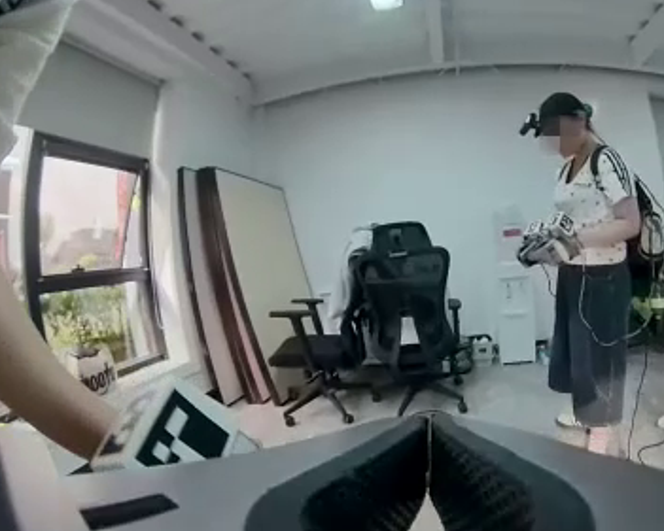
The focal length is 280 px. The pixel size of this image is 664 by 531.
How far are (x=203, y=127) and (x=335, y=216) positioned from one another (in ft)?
5.418

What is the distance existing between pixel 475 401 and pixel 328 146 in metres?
2.801

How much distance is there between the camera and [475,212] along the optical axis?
8.108 feet

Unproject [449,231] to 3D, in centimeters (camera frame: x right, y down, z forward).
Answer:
(110.7, -33.7, 255.5)

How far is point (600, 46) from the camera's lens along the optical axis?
157.6cm

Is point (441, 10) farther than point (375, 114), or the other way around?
point (375, 114)

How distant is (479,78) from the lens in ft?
7.935

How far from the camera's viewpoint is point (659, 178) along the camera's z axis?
5.699 ft

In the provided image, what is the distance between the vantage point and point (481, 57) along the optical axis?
214.1 cm

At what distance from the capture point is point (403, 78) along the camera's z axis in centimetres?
270.4

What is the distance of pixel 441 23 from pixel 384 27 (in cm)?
48.8

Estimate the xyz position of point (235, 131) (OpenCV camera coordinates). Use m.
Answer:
(-1.182, -1.535, 3.270)

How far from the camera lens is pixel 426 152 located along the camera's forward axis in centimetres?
263.7

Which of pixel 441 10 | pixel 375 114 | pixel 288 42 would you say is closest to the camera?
pixel 441 10

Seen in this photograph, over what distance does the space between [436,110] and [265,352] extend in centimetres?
283.5

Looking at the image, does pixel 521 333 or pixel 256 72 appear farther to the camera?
pixel 256 72

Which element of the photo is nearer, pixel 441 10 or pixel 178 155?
pixel 441 10

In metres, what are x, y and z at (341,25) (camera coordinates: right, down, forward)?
(-0.053, -2.010, 2.042)

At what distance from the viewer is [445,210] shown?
8.435 ft

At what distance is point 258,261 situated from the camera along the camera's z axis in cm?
286.5

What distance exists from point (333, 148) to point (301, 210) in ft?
2.420

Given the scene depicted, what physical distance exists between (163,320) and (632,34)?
4964 mm

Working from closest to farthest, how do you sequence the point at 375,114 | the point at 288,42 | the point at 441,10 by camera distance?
the point at 441,10 → the point at 288,42 → the point at 375,114
